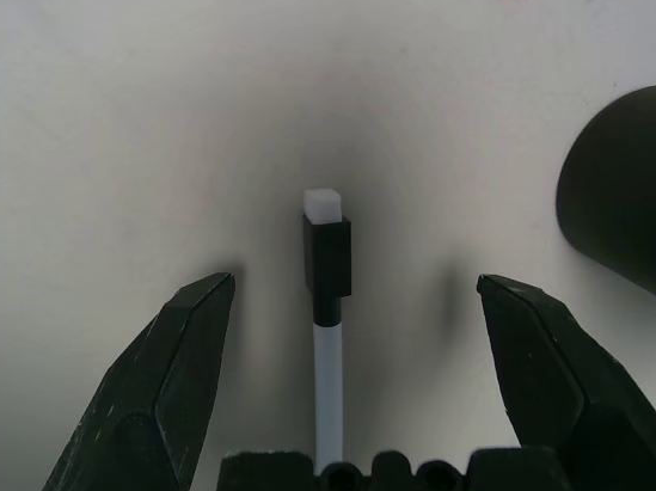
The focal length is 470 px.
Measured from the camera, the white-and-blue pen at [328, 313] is 5 inches away.
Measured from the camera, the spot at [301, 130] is 5 inches away.
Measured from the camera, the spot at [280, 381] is 6 inches away.
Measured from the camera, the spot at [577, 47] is 5 inches away.
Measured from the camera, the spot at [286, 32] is 4 inches away.
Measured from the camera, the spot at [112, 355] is 5 inches away.
